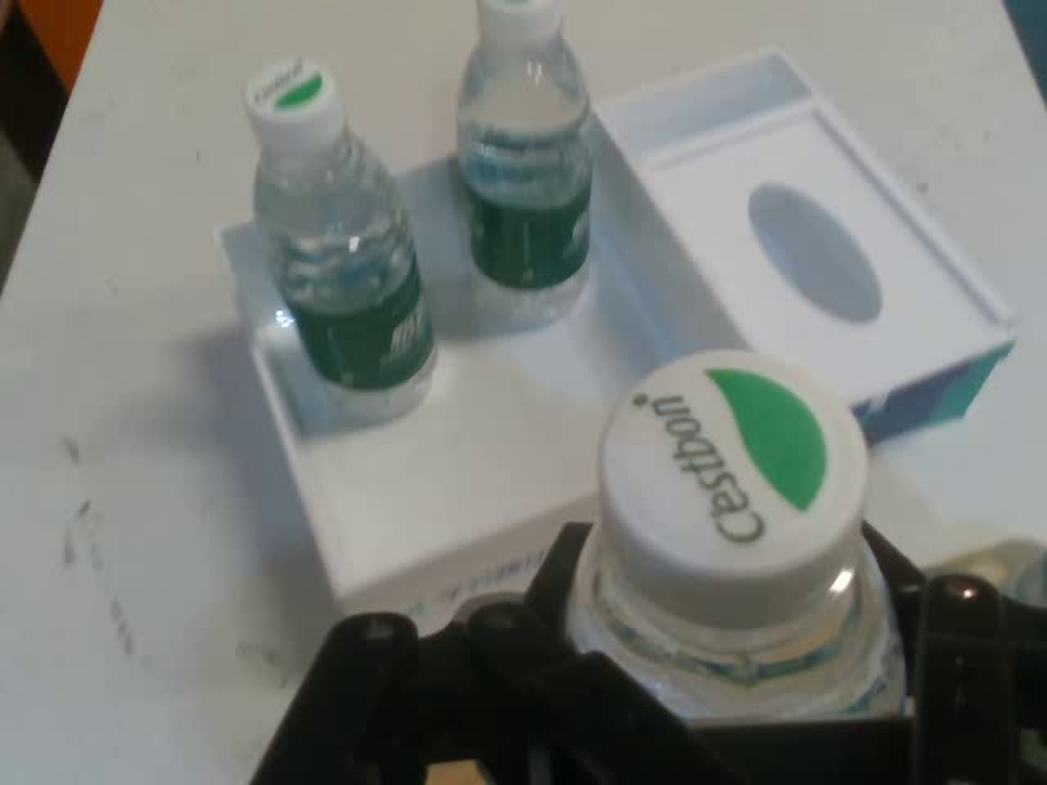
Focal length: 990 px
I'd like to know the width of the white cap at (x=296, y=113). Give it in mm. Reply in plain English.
That'd be about 31 mm.

